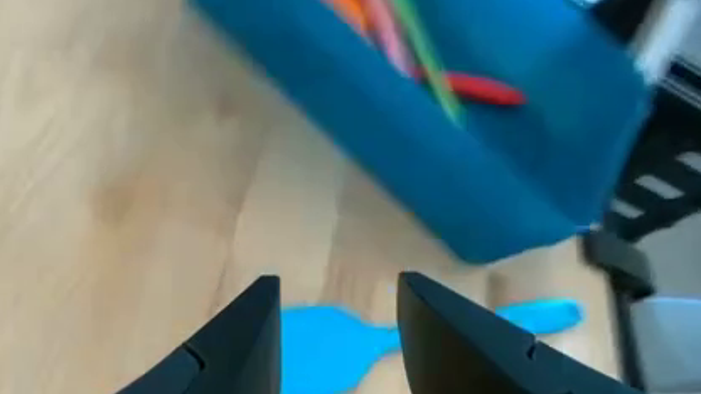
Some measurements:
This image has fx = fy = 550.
> Camera distance of the blue spatula near (322,351) in centimetres? Leave out the unit.
23.4
> Am I right that the spot at pixel (398,233) is closer to the camera than the spot at pixel (437,19), or not?
yes
> Is the spot at pixel (472,393) in excess of 16 cm from the lens?
no
> Compare the depth of the spot at pixel (324,39) and the spot at pixel (187,288). Which is farther?
spot at pixel (324,39)
> Give me the range from the camera to the spot at pixel (155,297). Report lengths in centimetres. Leave out the unit.
21.2
> Between the spot at pixel (472,393) and the blue spatula near (322,351), how far is it in centimetres? Leave out the unit.
16.6
> How far does the spot at pixel (88,27) lie from the point of view of this shot in centimetres? Leave out the unit.
26.1
